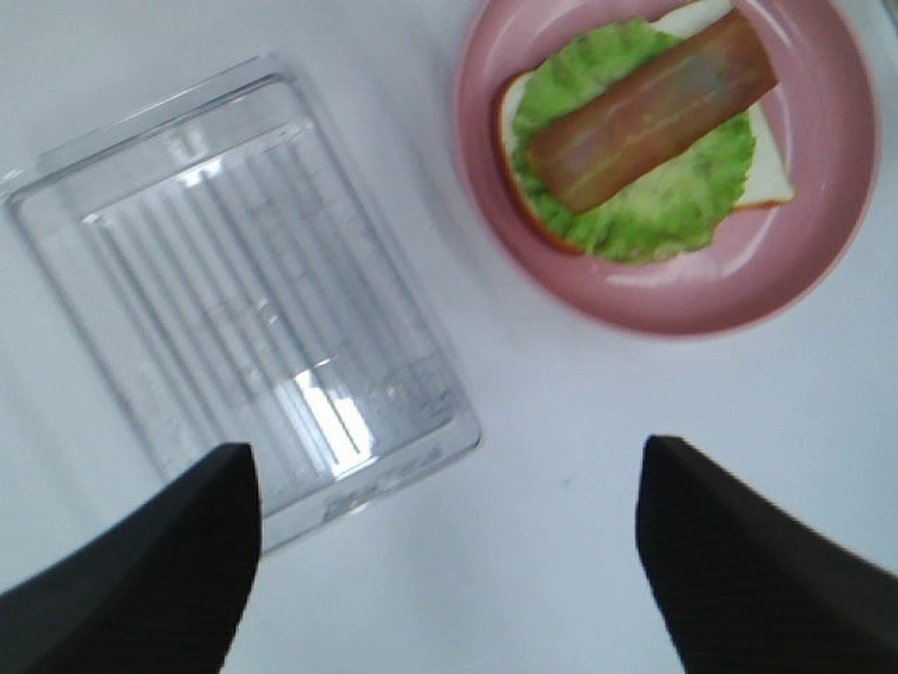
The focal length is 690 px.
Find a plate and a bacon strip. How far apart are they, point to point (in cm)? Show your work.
Plate: pixel (768, 256), depth ≈ 35.6 cm
Bacon strip: pixel (675, 98), depth ≈ 32.4 cm
Gap across the image ≈ 9.1 cm
Depth gap = 35.6 - 32.4 = 3.2 cm
Distance = sqrt(gap across the image^2 + depth gap^2) = sqrt(9.1^2 + 3.2^2) = 9.6 cm
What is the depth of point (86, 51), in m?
0.334
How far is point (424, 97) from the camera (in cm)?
35.0
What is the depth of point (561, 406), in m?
0.357
